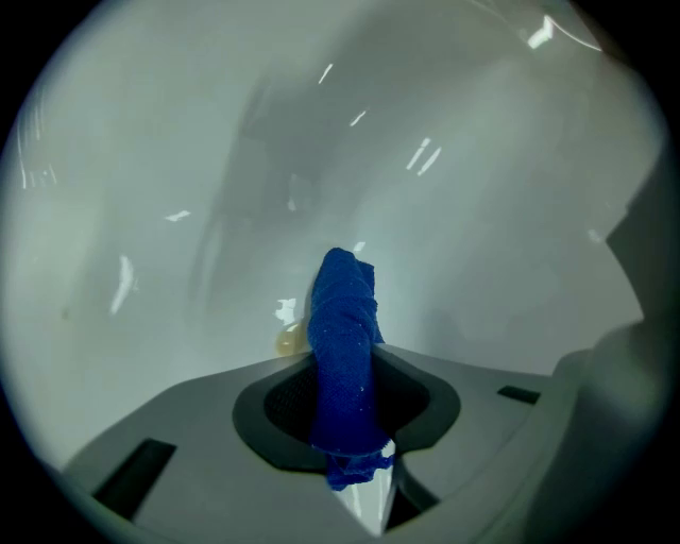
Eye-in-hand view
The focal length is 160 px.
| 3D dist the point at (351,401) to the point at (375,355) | 27 mm |
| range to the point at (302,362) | 74 mm |
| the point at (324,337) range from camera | 82 mm |
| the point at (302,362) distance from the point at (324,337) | 18 mm |
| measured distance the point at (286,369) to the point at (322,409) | 28 mm |
